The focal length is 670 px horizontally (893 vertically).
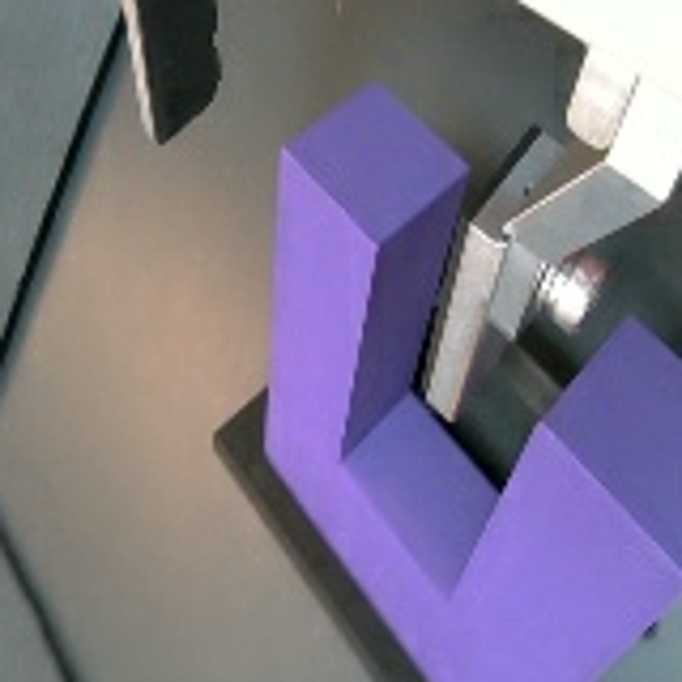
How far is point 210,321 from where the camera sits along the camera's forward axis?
275 mm

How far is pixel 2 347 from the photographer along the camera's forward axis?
34.4cm

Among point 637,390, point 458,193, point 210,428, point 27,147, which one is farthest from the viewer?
point 27,147

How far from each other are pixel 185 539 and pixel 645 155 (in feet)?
0.756

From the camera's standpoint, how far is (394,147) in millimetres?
152

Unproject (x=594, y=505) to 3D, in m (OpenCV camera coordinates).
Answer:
(0.044, 0.021, 0.120)

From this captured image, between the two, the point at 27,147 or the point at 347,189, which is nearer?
the point at 347,189

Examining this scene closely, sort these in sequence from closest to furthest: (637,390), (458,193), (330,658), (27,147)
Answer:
(637,390), (458,193), (330,658), (27,147)

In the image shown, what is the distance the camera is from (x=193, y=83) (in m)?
0.152

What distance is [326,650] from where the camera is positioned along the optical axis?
24.8cm

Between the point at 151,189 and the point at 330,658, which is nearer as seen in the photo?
the point at 330,658

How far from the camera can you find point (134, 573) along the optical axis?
29.4 centimetres

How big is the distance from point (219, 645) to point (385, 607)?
0.102 metres

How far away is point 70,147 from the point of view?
319mm

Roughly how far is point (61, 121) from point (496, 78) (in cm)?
19.8

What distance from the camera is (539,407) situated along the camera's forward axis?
16.7 cm

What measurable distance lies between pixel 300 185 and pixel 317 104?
112 mm

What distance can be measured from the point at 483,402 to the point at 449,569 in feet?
0.167

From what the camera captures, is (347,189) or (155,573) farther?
(155,573)

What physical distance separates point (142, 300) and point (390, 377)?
15.3cm

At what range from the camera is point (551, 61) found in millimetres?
214

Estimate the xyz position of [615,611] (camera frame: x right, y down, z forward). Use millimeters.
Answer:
(50, 37, 126)

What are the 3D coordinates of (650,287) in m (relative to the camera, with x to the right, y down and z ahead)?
(0.088, -0.011, 0.201)
